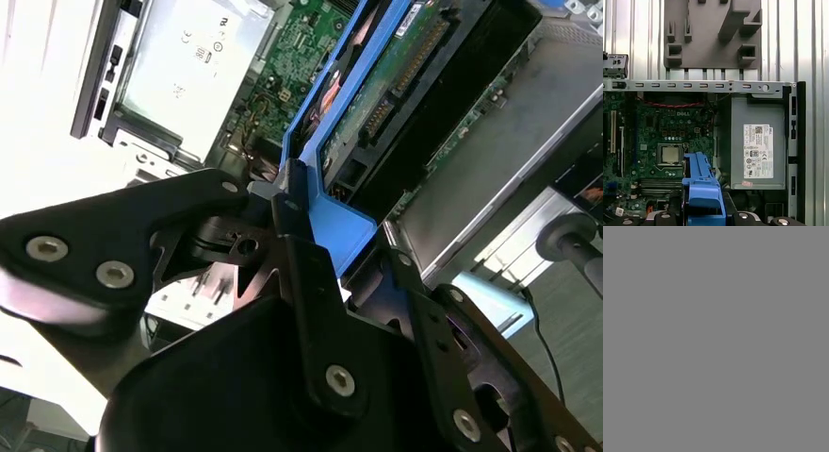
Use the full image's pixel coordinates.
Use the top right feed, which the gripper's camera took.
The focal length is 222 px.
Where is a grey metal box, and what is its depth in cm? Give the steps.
Location: (757, 144)
Edge pixels: (752, 103), (752, 188)
Apparent size = 188 - 103 = 85 px
True size ≈ 12.3 cm
Distance = focal length · true size / apparent size = 222 · 12.3 / 85 = 32.1 cm
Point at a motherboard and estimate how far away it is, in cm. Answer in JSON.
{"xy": [659, 137], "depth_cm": 45.6}
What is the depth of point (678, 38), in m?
0.470
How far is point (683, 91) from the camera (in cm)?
30.5
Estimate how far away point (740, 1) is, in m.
0.334
